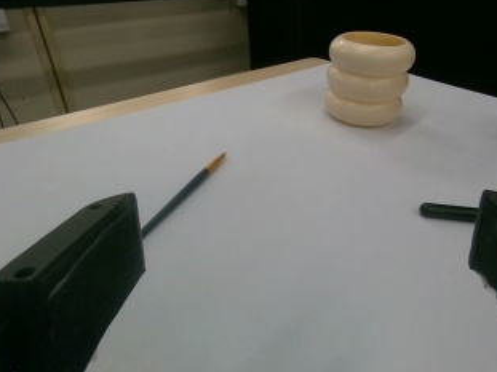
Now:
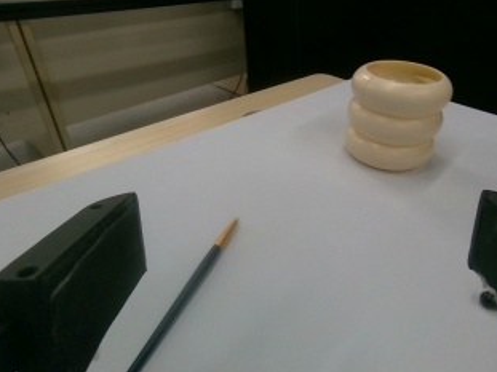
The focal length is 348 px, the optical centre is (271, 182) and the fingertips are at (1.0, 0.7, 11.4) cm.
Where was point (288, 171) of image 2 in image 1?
[273, 125]
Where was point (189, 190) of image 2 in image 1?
[184, 136]
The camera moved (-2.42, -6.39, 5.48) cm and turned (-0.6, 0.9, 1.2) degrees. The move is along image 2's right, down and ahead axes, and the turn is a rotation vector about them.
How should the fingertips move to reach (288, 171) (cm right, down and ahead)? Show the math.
Same point in image 1: (273, 125)
Lens distortion: small
With the camera's turn undone = (273, 125) rotated by (0.6, -0.9, -1.2) degrees = (266, 121)
Shift in y = 121 - 171 = -50 px
Pixels from centre = 121 - 182 = -61 px
Depth = (focal length * move down - pixels from centre * move ahead) / shift = (348 * (-6.39) - (-61) * 5.48) / (-50) = (-2223.72 - (-334.28)) / (-50) = -1889.44 / (-50) = 37.8 cm
Right of the camera = (x - centre x) * depth / focal length = (288 - 271) * 37.8 / 348 = 1.8 cm
Down from the camera = (y - centre y) * depth / focal length = (171 - 182) * 37.8 / 348 = -1.2 cm
Offset = (right, down, depth) - fingertips = (1.8, -1.2, 37.8) - (1.0, 0.7, 11.4) = (0.8, -1.9, 26.4) cm
Between the fingers? no
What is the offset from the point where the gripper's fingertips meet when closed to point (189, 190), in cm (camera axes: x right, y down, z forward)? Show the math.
Same point in image 1: (184, 136)
Lens distortion: small
With the camera's turn undone = (184, 136) rotated by (0.6, -0.9, -1.2) degrees = (177, 134)
Shift in y = 134 - 190 = -56 px
Pixels from centre = 134 - 182 = -48 px
Depth = (focal length * move down - pixels from centre * move ahead) / shift = (348 * (-6.39) - (-48) * 5.48) / (-56) = (-2223.72 - (-263.04)) / (-56) = -1960.68 / (-56) = 35.0 cm
Right of the camera = (x - centre x) * depth / focal length = (189 - 271) * 35.0 / 348 = -8.2 cm
Down from the camera = (y - centre y) * depth / focal length = (190 - 182) * 35.0 / 348 = 0.8 cm
Offset = (right, down, depth) - fingertips = (-8.2, 0.8, 35.0) - (1.0, 0.7, 11.4) = (-9.2, 0.1, 23.6) cm
Between the fingers? no
